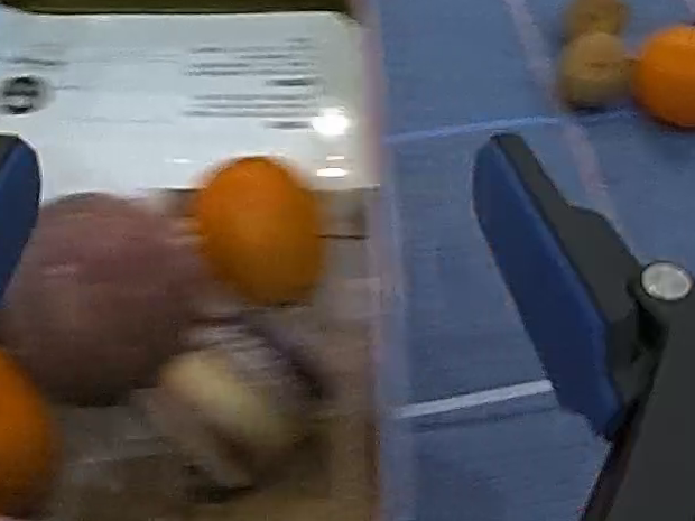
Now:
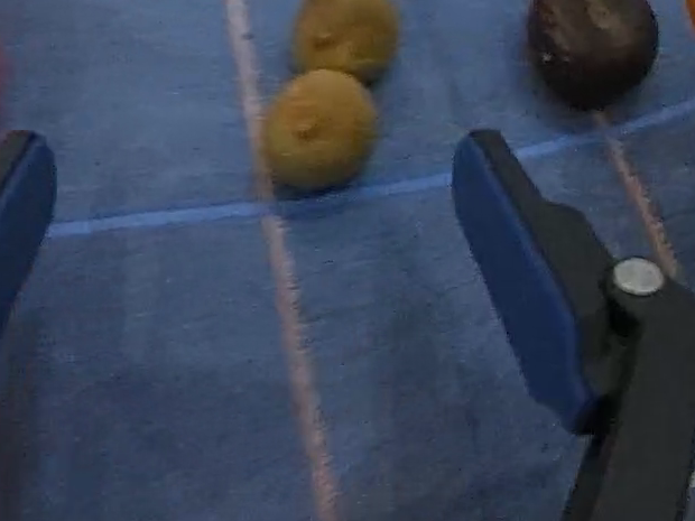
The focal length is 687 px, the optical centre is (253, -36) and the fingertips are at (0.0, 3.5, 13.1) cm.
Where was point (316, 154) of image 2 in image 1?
[606, 80]
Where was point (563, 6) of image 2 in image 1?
out of view
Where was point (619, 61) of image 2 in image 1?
out of view
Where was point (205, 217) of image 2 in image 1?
[527, 124]
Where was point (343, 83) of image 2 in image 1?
[613, 39]
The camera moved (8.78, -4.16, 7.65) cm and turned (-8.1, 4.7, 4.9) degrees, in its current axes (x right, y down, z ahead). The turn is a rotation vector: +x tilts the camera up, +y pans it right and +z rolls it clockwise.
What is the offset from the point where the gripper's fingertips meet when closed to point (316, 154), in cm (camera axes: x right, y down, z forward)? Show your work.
Same point in image 1: (606, 80)
Lens distortion: too large to triangulate
Estimated depth: about 14.3 cm
Right of the camera: about 1.4 cm
Down from the camera: about 4.1 cm
From the fingertips = (right, down, depth) - fingertips = (1.4, 4.1, 14.3) - (0.0, 3.5, 13.1) = (1.4, 0.6, 1.2) cm
Would the fingertips close on that exact spot? maybe
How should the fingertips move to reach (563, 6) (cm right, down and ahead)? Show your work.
Same point in image 1: out of view, so can't triangulate
Estimated depth: about 16.1 cm
Right of the camera: about 7.9 cm
Down from the camera: about 1.1 cm
From the fingertips = (right, down, depth) - fingertips = (7.9, 1.1, 16.1) - (0.0, 3.5, 13.1) = (7.9, -2.4, 3.0) cm
Would the fingertips close on that exact spot? no
